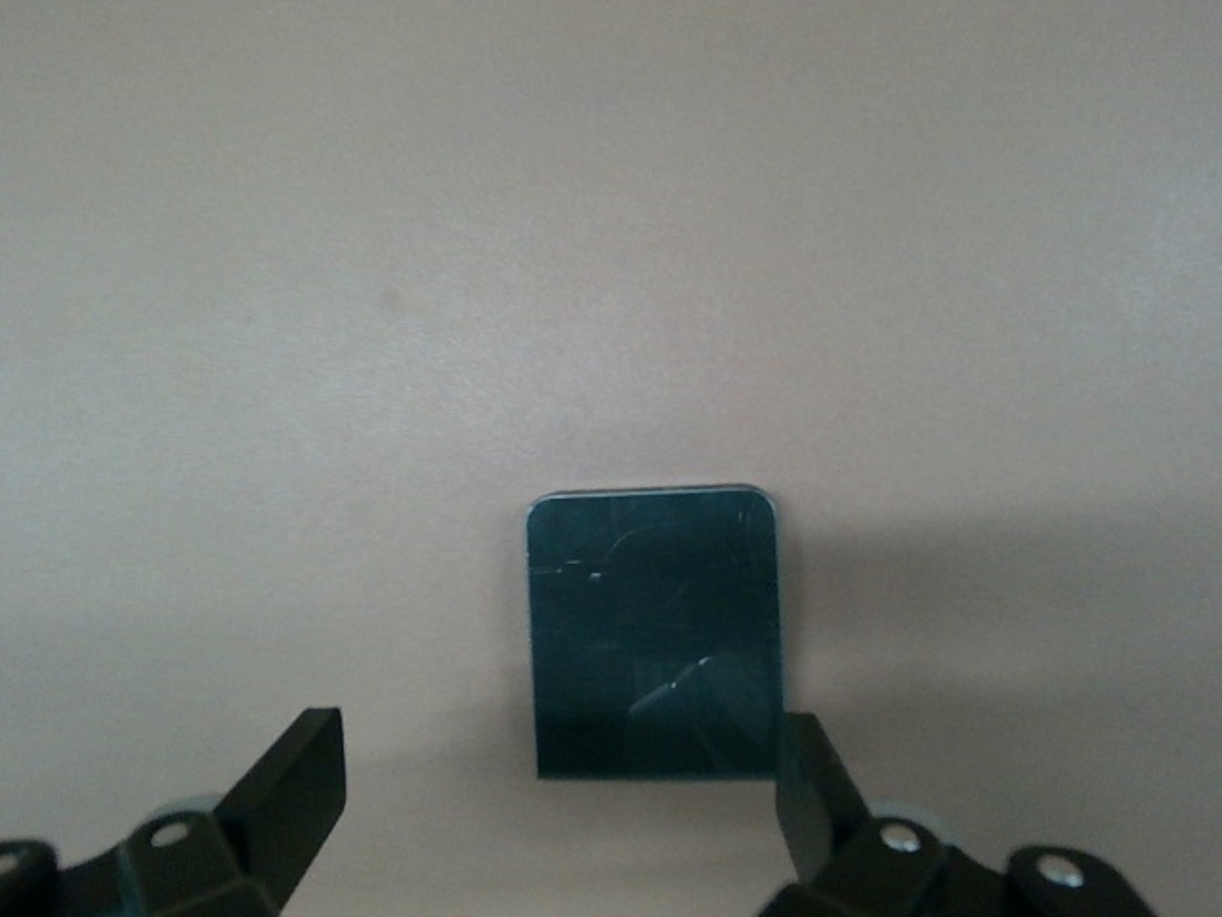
check: width of the phone located at (655,602) < 20 centimeters? Answer: yep
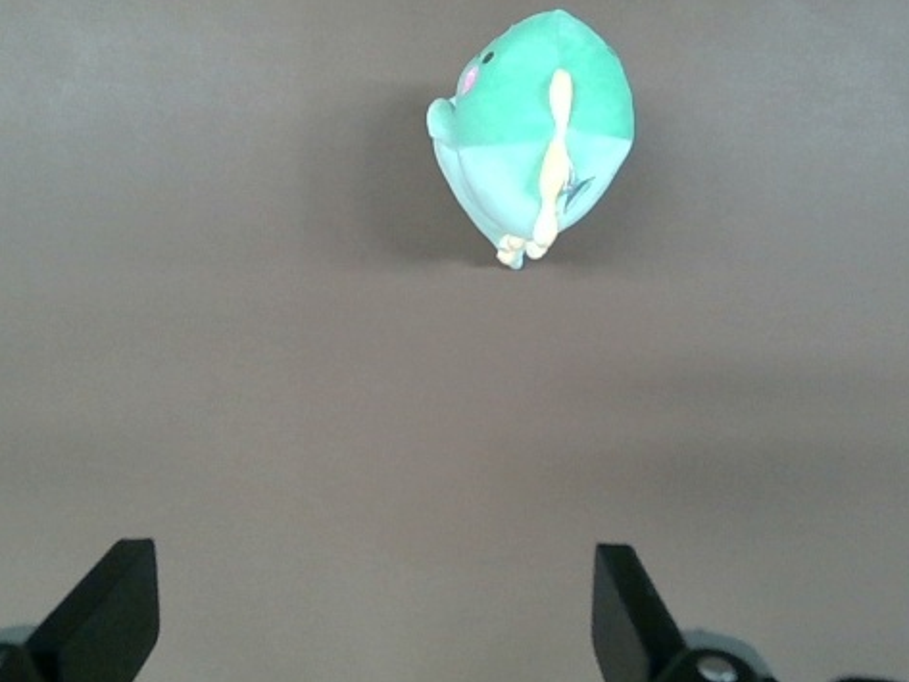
check: width of the plush located at (531,139) < 20 centimeters? Answer: yep
